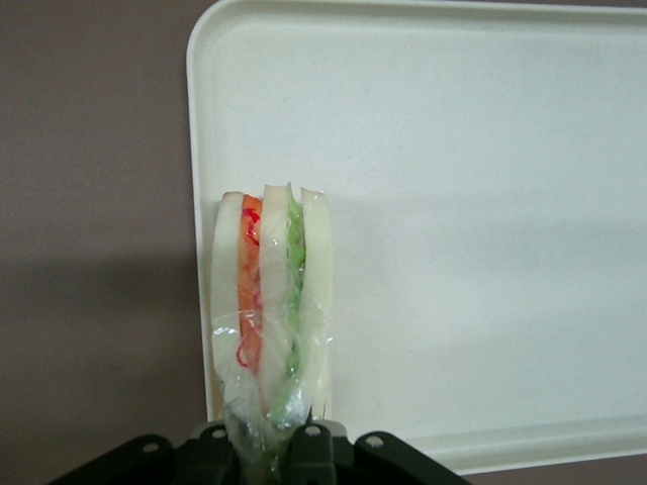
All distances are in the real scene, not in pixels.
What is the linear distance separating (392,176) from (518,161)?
0.081 m

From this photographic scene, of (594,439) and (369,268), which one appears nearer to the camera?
(369,268)

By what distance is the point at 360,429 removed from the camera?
232 millimetres

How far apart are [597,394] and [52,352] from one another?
33.1 cm

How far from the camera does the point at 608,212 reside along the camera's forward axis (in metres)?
0.250

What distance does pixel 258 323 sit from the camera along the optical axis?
0.453 ft

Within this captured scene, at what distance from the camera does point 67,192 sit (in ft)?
0.677

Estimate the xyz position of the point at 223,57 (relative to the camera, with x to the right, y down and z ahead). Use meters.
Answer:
(-0.056, -0.104, 0.212)

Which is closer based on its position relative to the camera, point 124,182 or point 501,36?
point 124,182

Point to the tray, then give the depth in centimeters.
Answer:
(486,203), 23.7 centimeters

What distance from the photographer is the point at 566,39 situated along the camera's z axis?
9.45 inches

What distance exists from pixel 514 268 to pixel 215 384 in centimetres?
19.1

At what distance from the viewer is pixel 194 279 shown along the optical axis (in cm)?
21.7

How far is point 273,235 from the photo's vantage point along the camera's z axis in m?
0.156

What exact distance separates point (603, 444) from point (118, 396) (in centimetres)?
30.1

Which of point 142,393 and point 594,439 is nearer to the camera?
point 142,393

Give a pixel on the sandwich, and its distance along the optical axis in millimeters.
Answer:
[271,313], 139 millimeters

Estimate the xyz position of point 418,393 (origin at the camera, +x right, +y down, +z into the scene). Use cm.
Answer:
(5.5, 8.8, 23.6)

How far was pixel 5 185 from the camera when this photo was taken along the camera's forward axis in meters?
0.202
